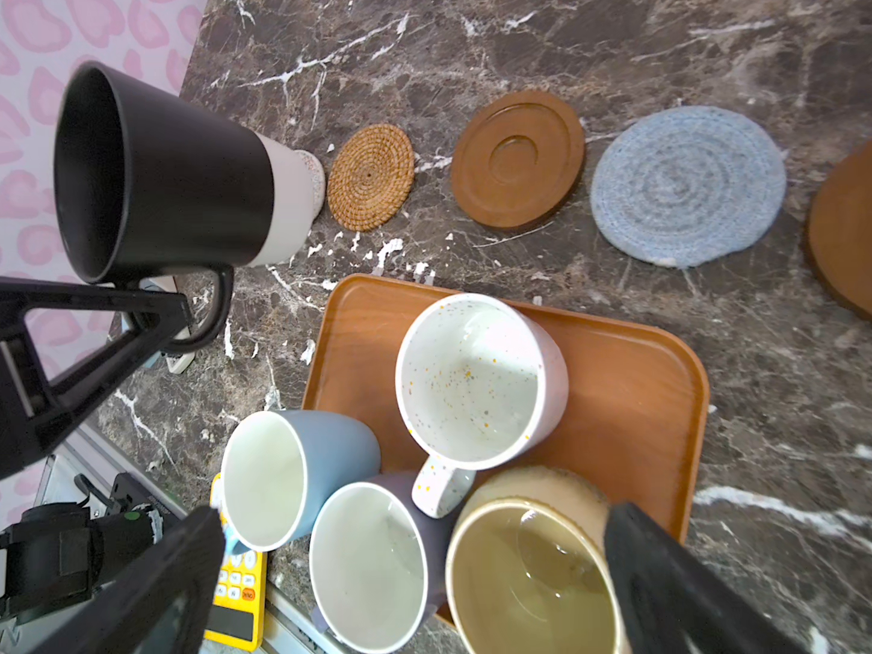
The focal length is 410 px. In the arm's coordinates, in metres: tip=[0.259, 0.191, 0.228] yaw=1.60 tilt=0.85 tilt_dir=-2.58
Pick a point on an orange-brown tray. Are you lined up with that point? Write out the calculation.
Orange-brown tray: at (631, 385)
Spot straight below the gripper: (570, 447)
Error right in the picture ≈ 0.041 m
Error up in the picture ≈ 0.039 m
Picture right, in the arm's axes = (cos(yaw), sin(yaw)) = (cos(1.60), sin(1.60)) = (-0.029, 1.000)
Picture up, in the arm's axes = (-sin(yaw), cos(yaw)) = (-1.000, -0.029)
Move = error right · picture right + error up · picture up = 0.041 · (-0.029, 1.000) + 0.039 · (-1.000, -0.029) = (-0.040, 0.040) m
New position = tip + move = (0.259, 0.191) + (-0.040, 0.040) = (0.219, 0.231) m
Length of the move = √((-0.040)² + 0.040²) = 0.057 m
Lined up (within 0.02 m)? 0.057 ≥ 0.02, so no
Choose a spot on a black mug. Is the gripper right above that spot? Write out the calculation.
Black mug: at (162, 178)
Spot straight below the gripper: (570, 447)
Error right in the picture ≈ -0.109 m
Error up in the picture ≈ 0.108 m
Picture right, in the arm's axes = (cos(yaw), sin(yaw)) = (cos(1.60), sin(1.60)) = (-0.029, 1.000)
Picture up, in the arm's axes = (-sin(yaw), cos(yaw)) = (-1.000, -0.029)
Move = error right · picture right + error up · picture up = -0.109 · (-0.029, 1.000) + 0.108 · (-1.000, -0.029) = (-0.105, -0.112) m
New position = tip + move = (0.259, 0.191) + (-0.105, -0.112) = (0.154, 0.079) m
Length of the move = √((-0.105)² + (-0.112)²) = 0.154 m
Lined up (within 0.02 m)? 0.154 ≥ 0.02, so no
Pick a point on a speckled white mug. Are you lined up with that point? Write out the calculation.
Speckled white mug: at (474, 378)
Spot straight below the gripper: (570, 447)
Error right in the picture ≈ -0.065 m
Error up in the picture ≈ 0.045 m
Picture right, in the arm's axes = (cos(yaw), sin(yaw)) = (cos(1.60), sin(1.60)) = (-0.029, 1.000)
Picture up, in the arm's axes = (-sin(yaw), cos(yaw)) = (-1.000, -0.029)
Move = error right · picture right + error up · picture up = -0.065 · (-0.029, 1.000) + 0.045 · (-1.000, -0.029) = (-0.043, -0.066) m
New position = tip + move = (0.259, 0.191) + (-0.043, -0.066) = (0.216, 0.125) m
Length of the move = √((-0.043)² + (-0.066)²) = 0.079 m
Lined up (within 0.02 m)? 0.079 ≥ 0.02, so no
